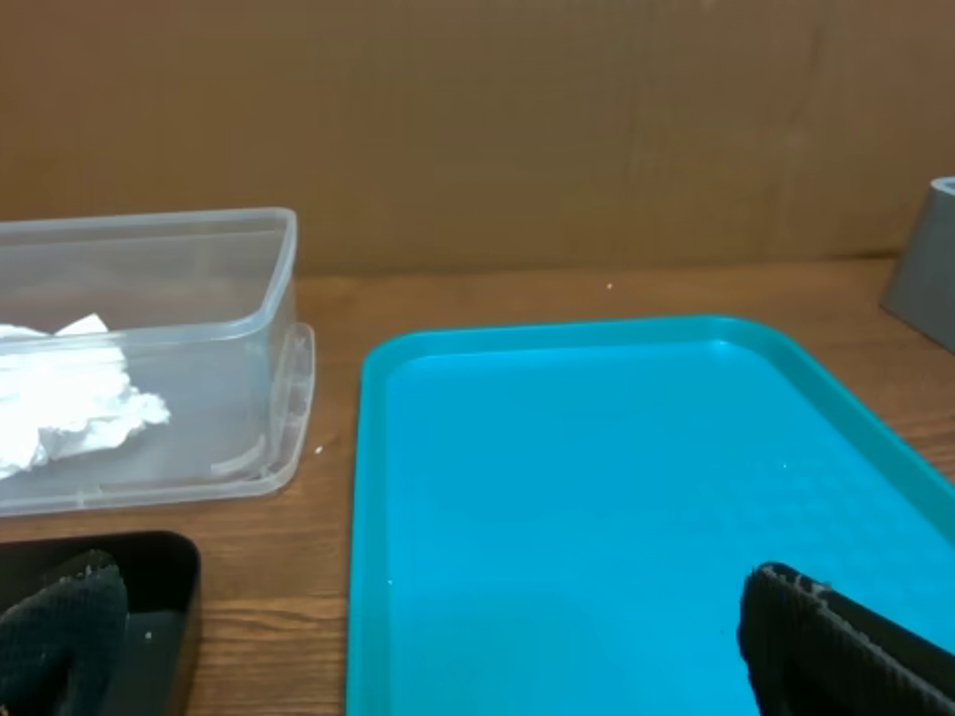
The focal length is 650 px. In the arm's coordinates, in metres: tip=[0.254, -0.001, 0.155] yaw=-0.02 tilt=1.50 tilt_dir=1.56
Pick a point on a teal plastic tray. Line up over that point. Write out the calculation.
Teal plastic tray: pixel (599, 458)
Where the gripper would land: below the image
Gap right in the image ≈ 0.091 m
Gap up in the image ≈ 0.229 m
Image right, in the arm's axes = (cos(yaw), sin(yaw)) = (cos(-0.02), sin(-0.02)) = (1.000, -0.020)
Image up, in the arm's axes = (-sin(yaw), cos(yaw)) = (0.020, 1.000)
Move = gap right * image right + gap up * image up = 0.091 * (1.000, -0.020) + 0.229 * (0.020, 1.000) = (0.096, 0.227) m
New position = tip + move = (0.254, -0.001) + (0.096, 0.227) = (0.350, 0.226) m
Length of the move = sqrt(0.096^2 + 0.227^2) = 0.246 m
Lined up to begin with (within 0.02 m)? 0.246 >= 0.02, so no
